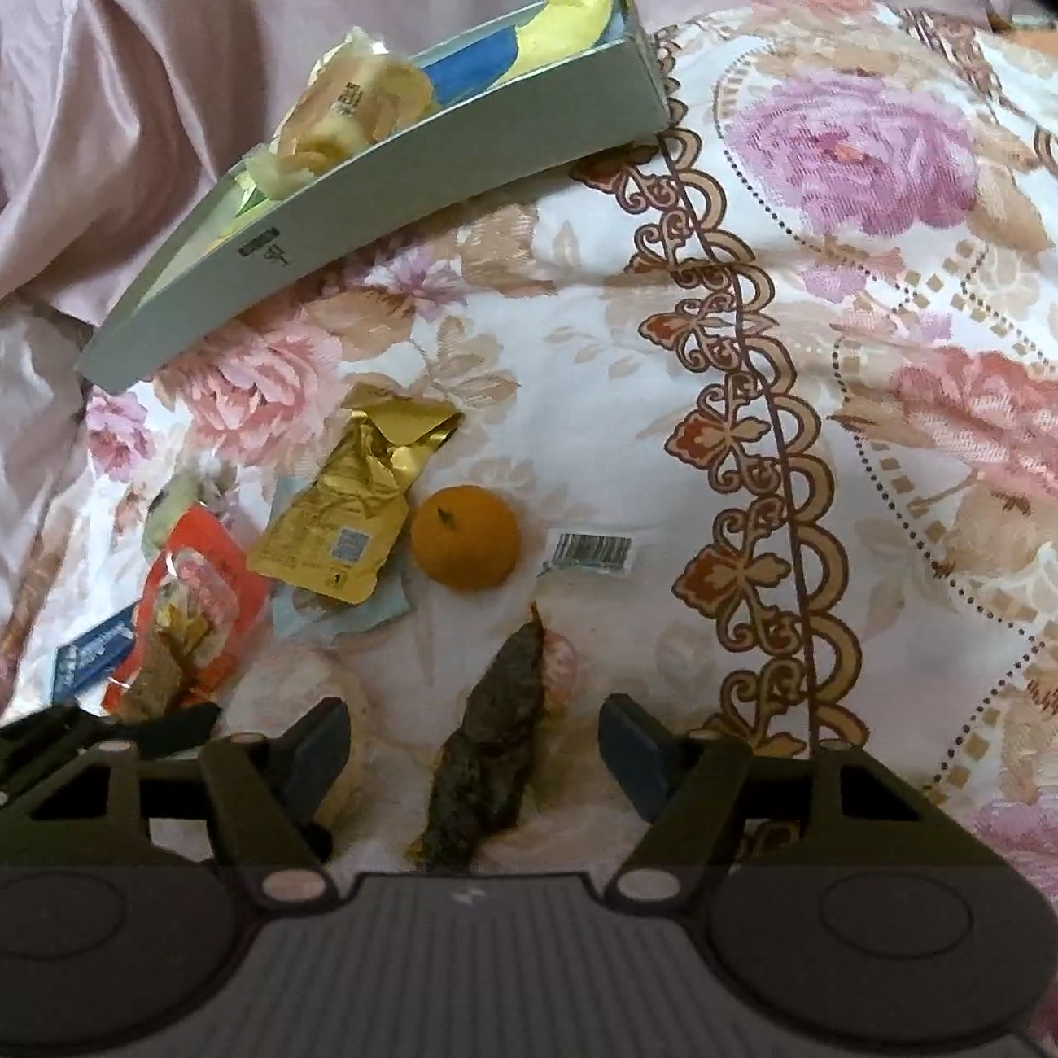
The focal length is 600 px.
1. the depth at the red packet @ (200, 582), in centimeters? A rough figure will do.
27 cm
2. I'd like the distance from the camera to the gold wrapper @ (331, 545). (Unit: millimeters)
223 mm
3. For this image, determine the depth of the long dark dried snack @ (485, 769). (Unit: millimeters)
156 mm
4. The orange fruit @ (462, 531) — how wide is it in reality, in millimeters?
36 mm
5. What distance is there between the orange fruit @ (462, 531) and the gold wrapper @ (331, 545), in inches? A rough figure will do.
2 in
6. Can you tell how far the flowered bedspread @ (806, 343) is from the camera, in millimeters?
165 mm
